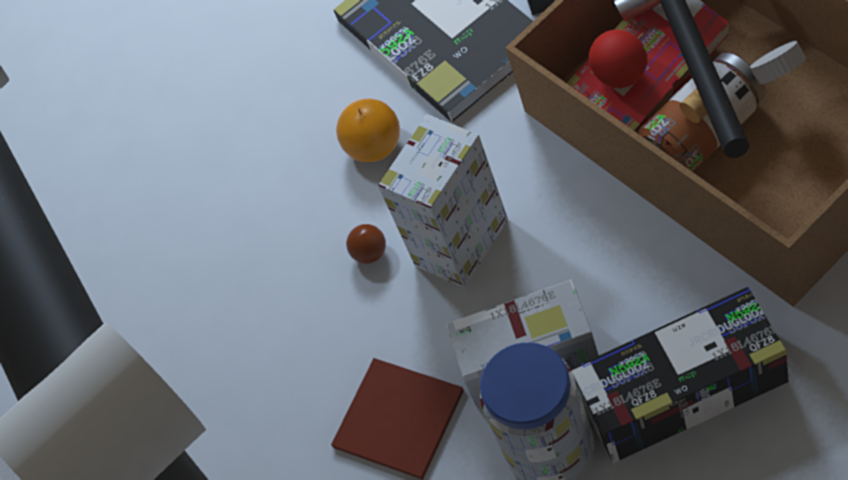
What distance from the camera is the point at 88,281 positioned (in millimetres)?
1884

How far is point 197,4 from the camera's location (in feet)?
6.739

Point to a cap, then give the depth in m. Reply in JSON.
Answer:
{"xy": [778, 62], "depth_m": 1.711}

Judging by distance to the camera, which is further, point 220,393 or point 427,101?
point 427,101

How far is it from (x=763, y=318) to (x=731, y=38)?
38.8cm

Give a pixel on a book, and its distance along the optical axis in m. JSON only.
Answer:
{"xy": [439, 44], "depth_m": 1.914}

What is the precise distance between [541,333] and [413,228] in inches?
6.83

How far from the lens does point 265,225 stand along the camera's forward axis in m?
1.870

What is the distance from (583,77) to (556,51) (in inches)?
2.01

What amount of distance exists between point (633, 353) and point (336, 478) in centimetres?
32.7

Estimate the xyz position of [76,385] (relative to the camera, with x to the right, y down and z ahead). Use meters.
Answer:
(-0.225, 0.094, 1.097)

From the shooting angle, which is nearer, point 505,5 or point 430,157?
point 430,157

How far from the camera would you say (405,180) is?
165.8 centimetres

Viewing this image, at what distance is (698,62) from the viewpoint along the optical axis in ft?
5.509

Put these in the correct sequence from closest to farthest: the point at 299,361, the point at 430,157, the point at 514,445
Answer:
the point at 514,445 < the point at 430,157 < the point at 299,361

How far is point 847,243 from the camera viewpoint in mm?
1686

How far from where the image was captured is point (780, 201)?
1.740 m

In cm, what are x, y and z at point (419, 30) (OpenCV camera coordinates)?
(-0.5, -23.9, 193.0)

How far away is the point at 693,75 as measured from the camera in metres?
1.678
